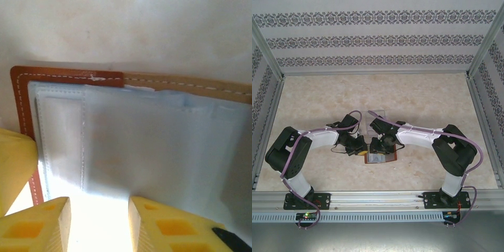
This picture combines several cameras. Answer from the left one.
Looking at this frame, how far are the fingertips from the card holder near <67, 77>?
Distance is 6.0 centimeters.
